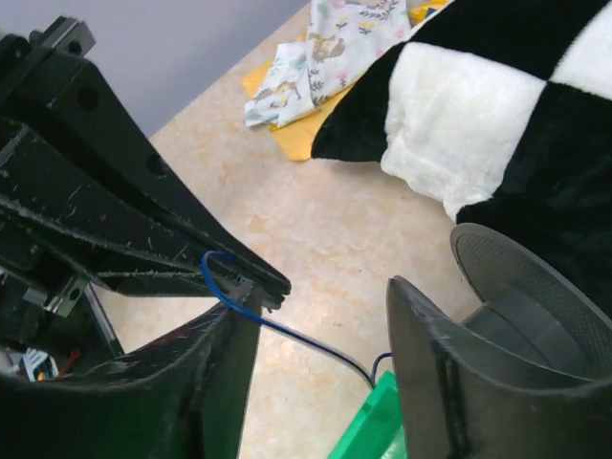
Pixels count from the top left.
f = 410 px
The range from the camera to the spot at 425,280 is 45.6 cm.
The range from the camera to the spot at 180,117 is 76.3 cm.
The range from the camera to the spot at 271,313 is 50.7 cm.
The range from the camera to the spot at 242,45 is 83.2 cm.
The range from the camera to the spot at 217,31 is 78.9 cm.
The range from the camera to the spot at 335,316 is 47.5 cm.
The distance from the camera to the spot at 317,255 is 52.3 cm.
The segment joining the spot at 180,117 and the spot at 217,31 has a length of 18.3 cm.
